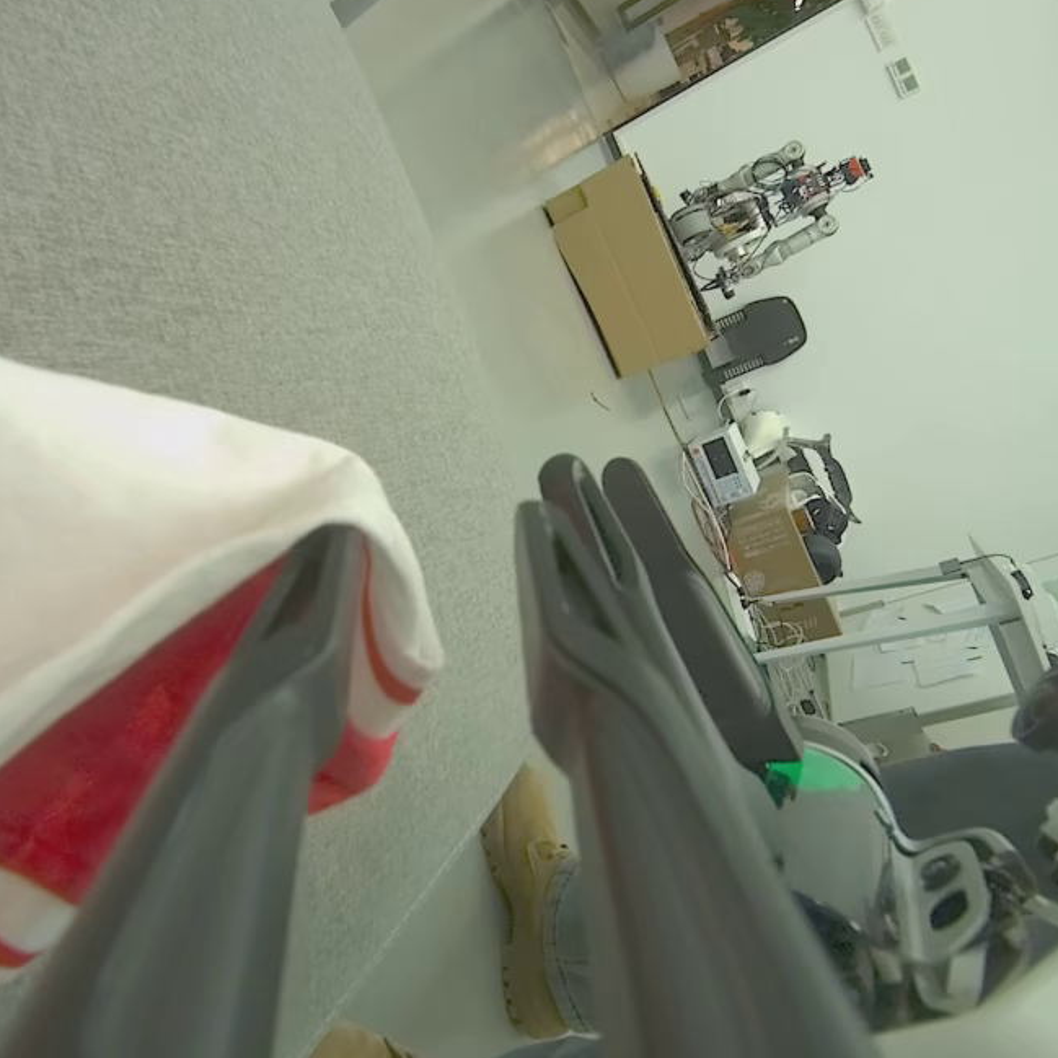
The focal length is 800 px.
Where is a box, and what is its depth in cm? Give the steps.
Pixel: (626, 268)
Endpoints: (588, 180), (668, 361)
Span in the image = sqrt((668 - 588)^2 + (361 - 180)^2) = 198 px
Actual span: about 57.0 cm
Depth = focal length * actual span / span in the image = 800 * 57.0 / 198 = 230.3 cm
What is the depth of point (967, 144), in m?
2.984
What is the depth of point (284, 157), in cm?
32.5
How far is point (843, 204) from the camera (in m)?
3.180
